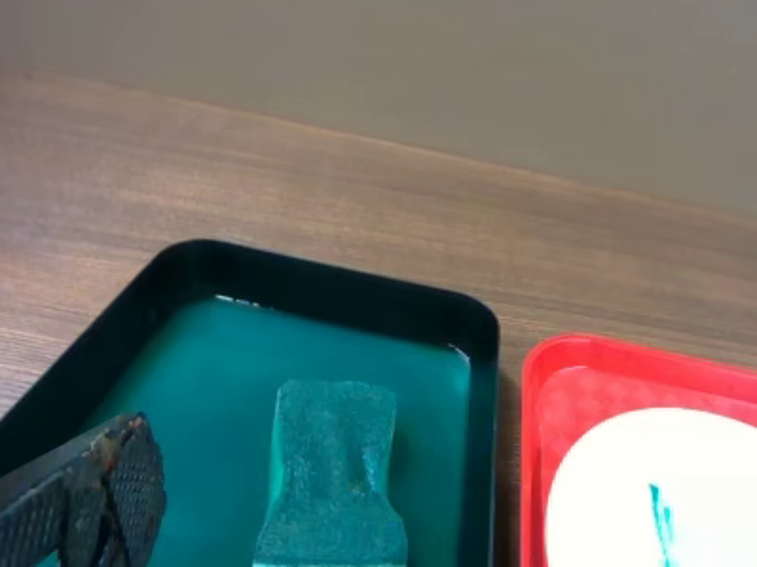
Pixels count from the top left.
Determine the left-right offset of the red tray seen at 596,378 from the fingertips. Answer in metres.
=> 0.08 metres right.
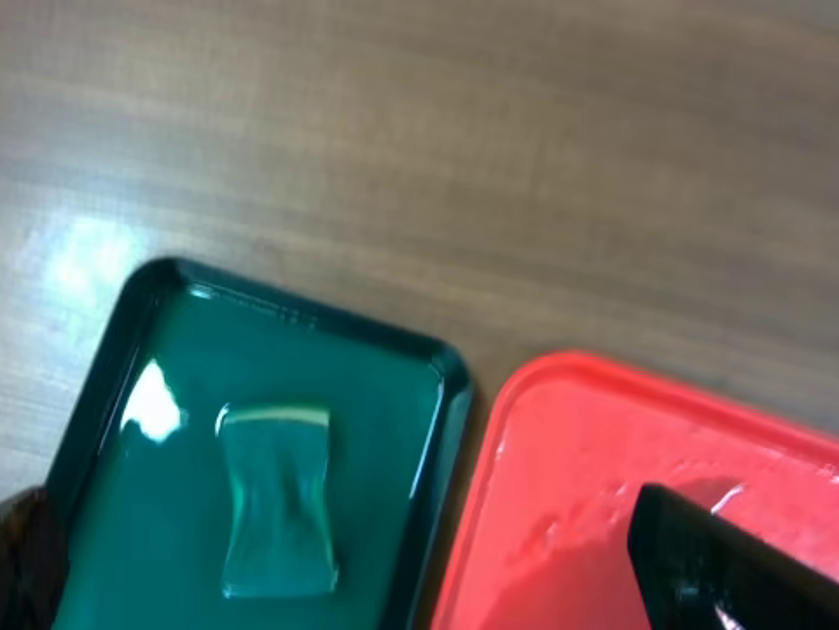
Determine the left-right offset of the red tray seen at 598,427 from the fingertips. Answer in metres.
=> 0.14 metres right.
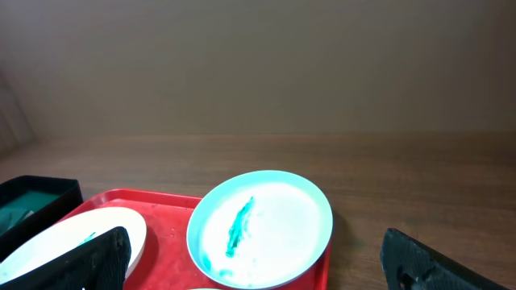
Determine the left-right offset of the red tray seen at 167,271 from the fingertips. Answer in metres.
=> 0.11 metres left.
